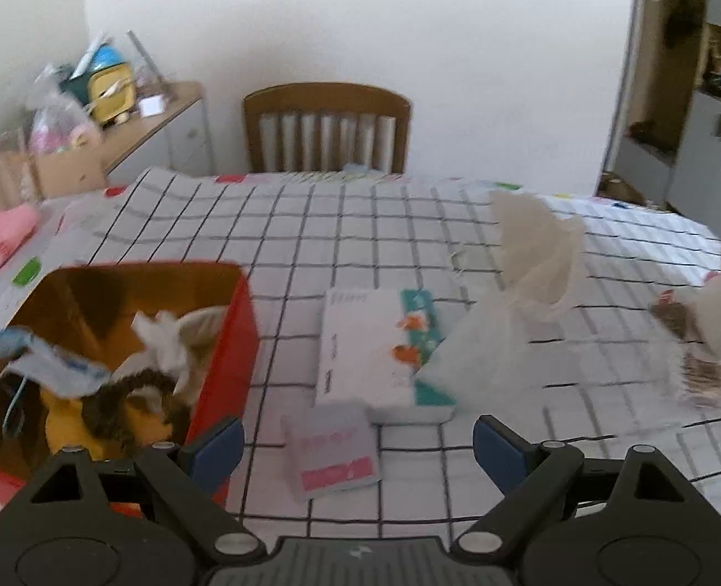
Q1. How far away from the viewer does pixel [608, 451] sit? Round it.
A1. 23 centimetres from the camera.

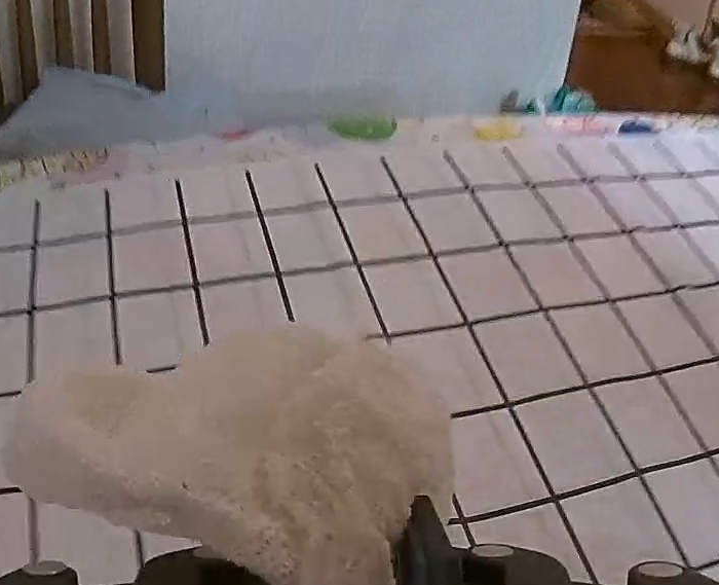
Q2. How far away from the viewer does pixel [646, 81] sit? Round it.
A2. 227 centimetres from the camera.

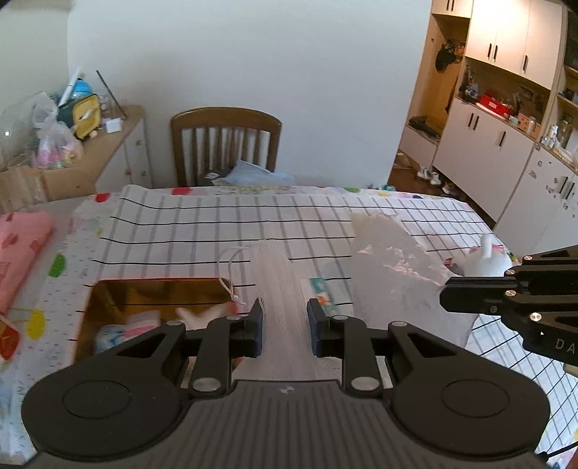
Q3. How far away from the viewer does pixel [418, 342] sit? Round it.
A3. 8 centimetres from the camera.

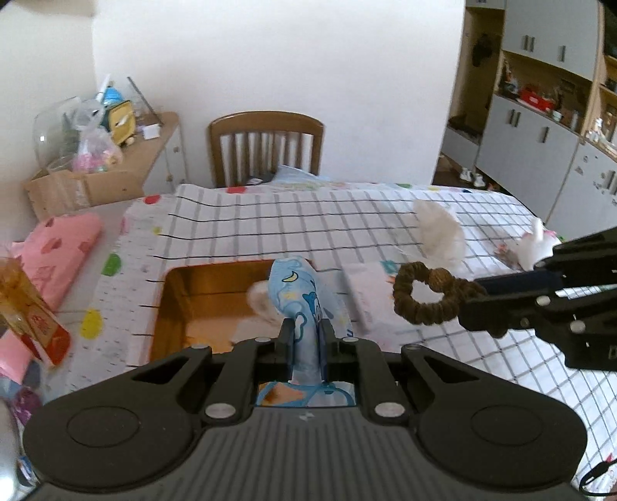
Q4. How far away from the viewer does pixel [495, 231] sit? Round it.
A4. 54 centimetres from the camera.

